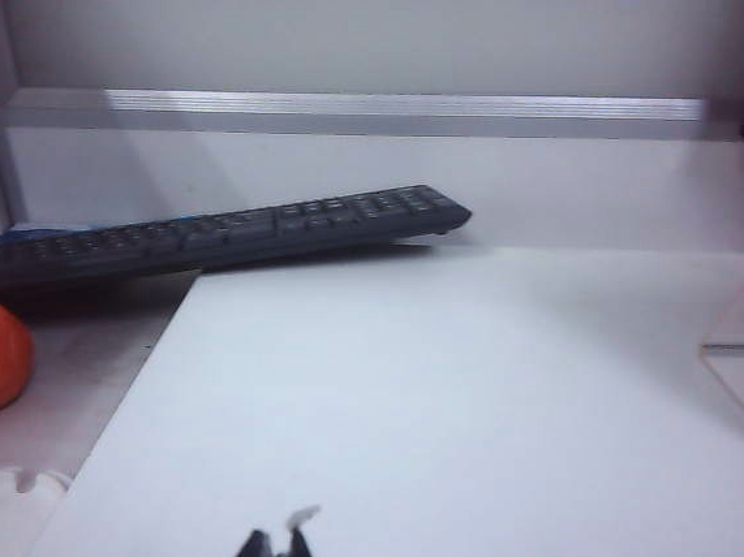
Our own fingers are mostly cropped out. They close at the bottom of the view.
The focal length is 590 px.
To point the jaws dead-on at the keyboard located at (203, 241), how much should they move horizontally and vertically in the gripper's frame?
Left by 3.8 inches, down by 3.5 inches.

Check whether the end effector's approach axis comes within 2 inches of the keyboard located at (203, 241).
No.

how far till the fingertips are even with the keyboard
Approx. 13.8 inches.

